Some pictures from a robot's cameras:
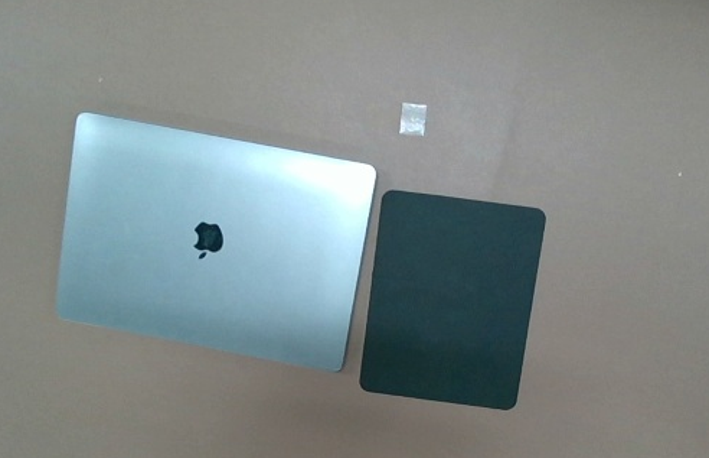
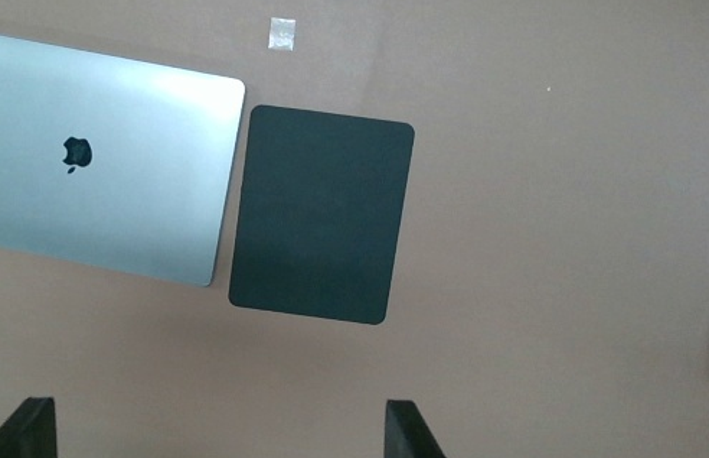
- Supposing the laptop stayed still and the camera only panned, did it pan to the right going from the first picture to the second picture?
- yes
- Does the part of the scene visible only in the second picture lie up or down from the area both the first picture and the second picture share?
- down
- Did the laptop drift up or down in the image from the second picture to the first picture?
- down
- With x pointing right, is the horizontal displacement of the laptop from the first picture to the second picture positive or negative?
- negative
